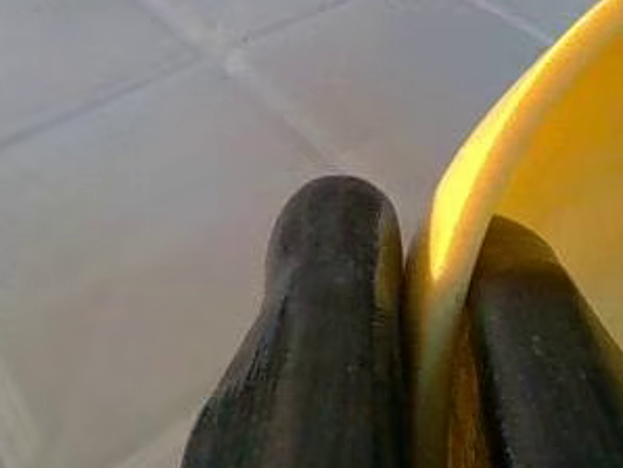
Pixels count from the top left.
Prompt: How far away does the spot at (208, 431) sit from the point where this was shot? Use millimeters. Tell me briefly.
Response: The spot at (208, 431) sits 67mm from the camera.

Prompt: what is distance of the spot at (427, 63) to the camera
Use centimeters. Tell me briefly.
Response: The distance between the lens and the spot at (427, 63) is 28.7cm.

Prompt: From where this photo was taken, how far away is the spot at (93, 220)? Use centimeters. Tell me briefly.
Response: The depth of the spot at (93, 220) is 21.9cm.

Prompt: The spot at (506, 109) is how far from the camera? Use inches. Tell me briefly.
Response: The spot at (506, 109) has a depth from the camera of 3.2in.

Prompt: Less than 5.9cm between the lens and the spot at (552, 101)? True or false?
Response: false

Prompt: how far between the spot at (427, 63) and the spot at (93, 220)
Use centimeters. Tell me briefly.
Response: Measured point to point, the spot at (427, 63) and the spot at (93, 220) are 13.0cm apart.

